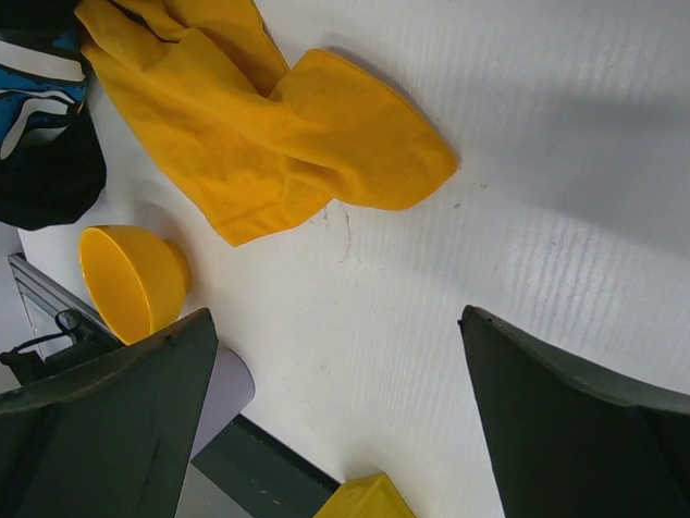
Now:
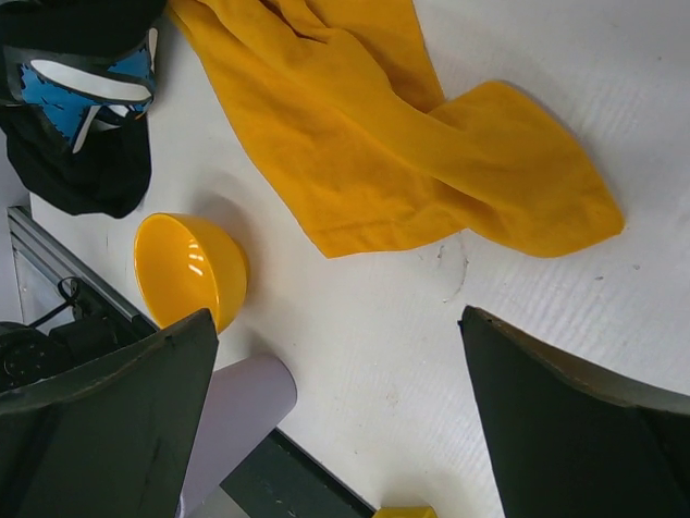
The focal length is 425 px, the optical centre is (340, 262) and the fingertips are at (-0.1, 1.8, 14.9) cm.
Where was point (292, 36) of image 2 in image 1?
[154, 43]
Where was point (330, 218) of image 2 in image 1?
[227, 208]
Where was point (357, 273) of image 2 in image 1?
[267, 257]
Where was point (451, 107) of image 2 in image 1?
[280, 83]
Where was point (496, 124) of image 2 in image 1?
[316, 90]
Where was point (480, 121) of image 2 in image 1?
[300, 91]
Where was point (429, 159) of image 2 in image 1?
[268, 137]
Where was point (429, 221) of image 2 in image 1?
[299, 194]
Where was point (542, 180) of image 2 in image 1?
[370, 135]
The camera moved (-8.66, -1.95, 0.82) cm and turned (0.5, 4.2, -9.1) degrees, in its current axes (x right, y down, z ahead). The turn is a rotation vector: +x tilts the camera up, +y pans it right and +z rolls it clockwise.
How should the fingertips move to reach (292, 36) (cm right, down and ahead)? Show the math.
Same point in image 1: (154, 43)
Lens distortion: small
Corrected for the turn = (154, 43) rotated by (-0.5, -4.2, 9.1) degrees = (155, 11)
Shift in x = 155 - 292 = -137 px
Pixels from centre = 155 - 340 = -185 px
Depth = (focal length * move right - pixels from centre * move ahead) / shift = (425 * (-8.66) - (-185) * 0.82) / (-137) = (-3680.5 - (-151.7)) / (-137) = -3528.8 / (-137) = 25.8 cm
Right of the camera = (x - centre x) * depth / focal length = (292 - 340) * 25.8 / 425 = -2.9 cm
Down from the camera = (y - centre y) * depth / focal length = (36 - 262) * 25.8 / 425 = -13.7 cm
From the fingertips = (right, down, depth) - fingertips = (-2.9, -13.7, 25.8) - (-0.1, 1.8, 14.9) = (-2.8, -15.5, 10.9) cm
Would closing now pinch that exact spot? no
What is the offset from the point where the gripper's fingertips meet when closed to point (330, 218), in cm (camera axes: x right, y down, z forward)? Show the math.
Same point in image 1: (227, 208)
Lens distortion: small
Corrected for the turn = (227, 208) rotated by (-0.5, -4.2, 9.1) degrees = (203, 191)
Shift in x = 203 - 330 = -127 px
Pixels from centre = 203 - 340 = -137 px
Depth = (focal length * move right - pixels from centre * move ahead) / shift = (425 * (-8.66) - (-137) * 0.82) / (-127) = (-3680.5 - (-112.34)) / (-127) = -3568.16 / (-127) = 28.1 cm
Right of the camera = (x - centre x) * depth / focal length = (330 - 340) * 28.1 / 425 = -0.7 cm
Down from the camera = (y - centre y) * depth / focal length = (218 - 262) * 28.1 / 425 = -2.9 cm
From the fingertips = (right, down, depth) - fingertips = (-0.7, -2.9, 28.1) - (-0.1, 1.8, 14.9) = (-0.6, -4.7, 13.2) cm
Would closing now pinch that exact spot? no
